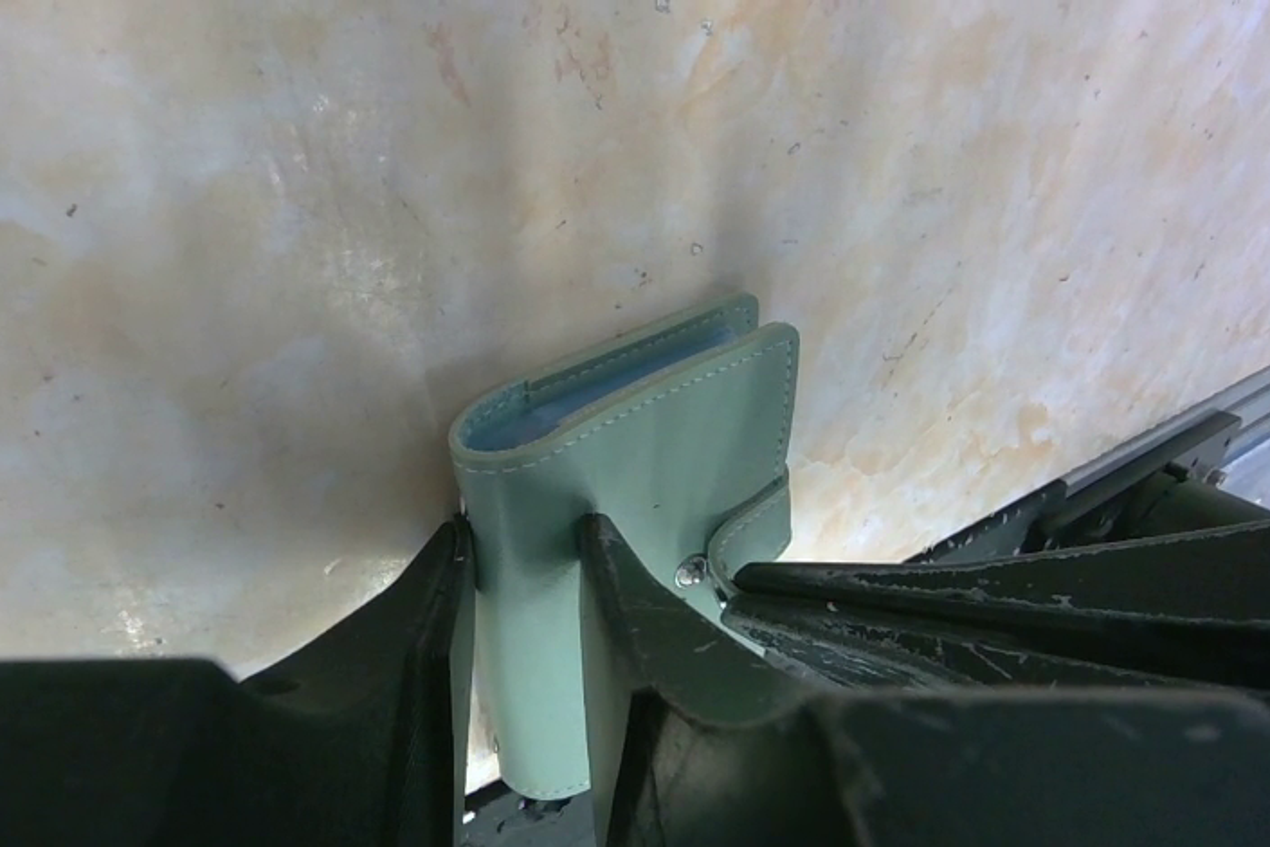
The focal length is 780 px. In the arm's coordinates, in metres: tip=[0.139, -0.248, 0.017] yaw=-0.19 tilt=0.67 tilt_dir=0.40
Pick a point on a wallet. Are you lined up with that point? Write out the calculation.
Wallet: pixel (636, 433)
Spot straight below the gripper: (524, 533)
Error right in the picture ≈ 0.018 m
Error up in the picture ≈ 0.021 m
Picture right, in the arm's axes = (cos(yaw), sin(yaw)) = (cos(-0.19), sin(-0.19)) = (0.982, -0.189)
Picture up, in the arm's axes = (-sin(yaw), cos(yaw)) = (0.189, 0.982)
Move = error right × picture right + error up × picture up = 0.018 × (0.982, -0.189) + 0.021 × (0.189, 0.982) = (0.022, 0.017) m
Goal = tip + move = (0.139, -0.248) + (0.022, 0.017) = (0.161, -0.231) m
Distance to move = √(0.022² + 0.017²) = 0.028 m
Lined up (within 0.02 m)? 0.028 ≥ 0.02, so no
